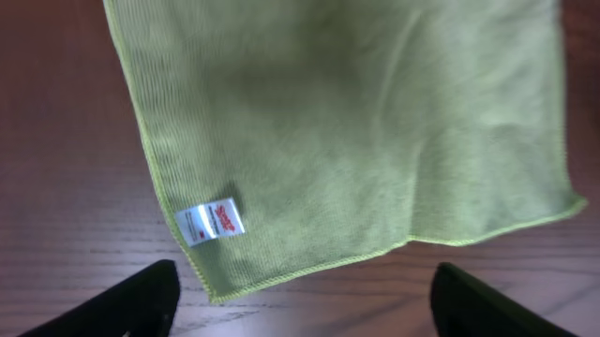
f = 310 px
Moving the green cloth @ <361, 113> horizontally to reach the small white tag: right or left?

Left.

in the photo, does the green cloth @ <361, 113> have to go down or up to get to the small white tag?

Down.

